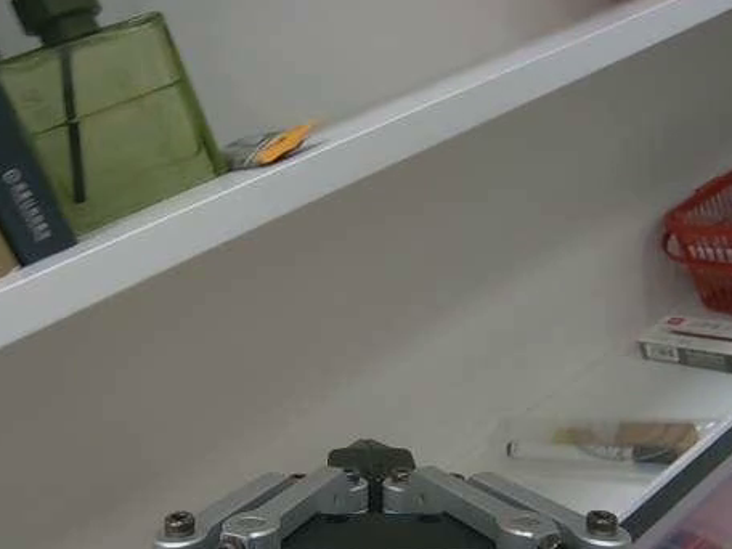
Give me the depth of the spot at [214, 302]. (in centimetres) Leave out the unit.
48.6
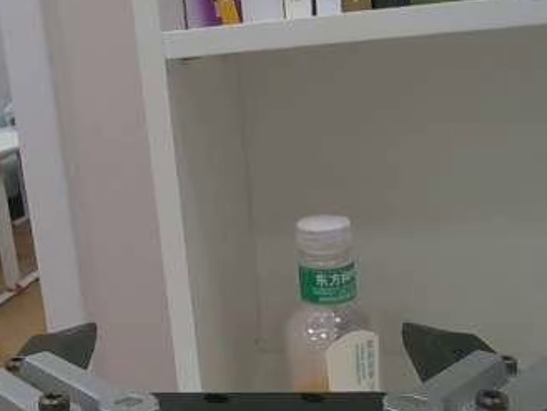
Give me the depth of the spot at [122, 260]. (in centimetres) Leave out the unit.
74.5
